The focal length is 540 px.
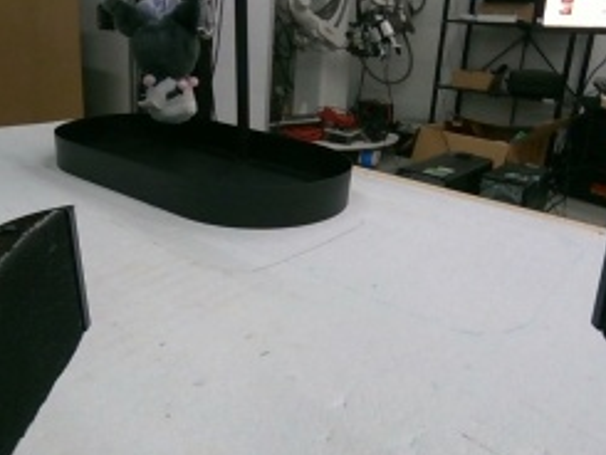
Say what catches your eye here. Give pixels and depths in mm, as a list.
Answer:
- small grey-and-white plush toy keychain (164, 50): 498 mm

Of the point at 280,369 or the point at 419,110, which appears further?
the point at 419,110

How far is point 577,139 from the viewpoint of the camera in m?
2.583

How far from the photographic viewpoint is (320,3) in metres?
2.847

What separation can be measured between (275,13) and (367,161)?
0.938 m

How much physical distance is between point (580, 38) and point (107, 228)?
3.111m

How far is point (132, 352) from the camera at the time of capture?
0.226m

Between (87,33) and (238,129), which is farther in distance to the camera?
(87,33)

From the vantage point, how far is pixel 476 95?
3210 mm

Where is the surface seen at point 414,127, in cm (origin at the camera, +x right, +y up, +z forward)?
(67.2, 61.1, 326.8)

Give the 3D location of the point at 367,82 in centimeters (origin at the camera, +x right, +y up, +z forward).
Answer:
(42.3, 96.1, 354.0)

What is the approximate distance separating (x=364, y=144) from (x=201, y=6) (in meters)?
2.578

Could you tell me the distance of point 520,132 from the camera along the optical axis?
2788 mm

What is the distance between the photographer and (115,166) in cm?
40.5

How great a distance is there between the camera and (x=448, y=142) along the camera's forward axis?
2.660m

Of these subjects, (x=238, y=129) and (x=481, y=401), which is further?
(x=238, y=129)

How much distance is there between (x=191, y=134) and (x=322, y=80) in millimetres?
2676

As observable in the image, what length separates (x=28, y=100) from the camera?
5.585 feet
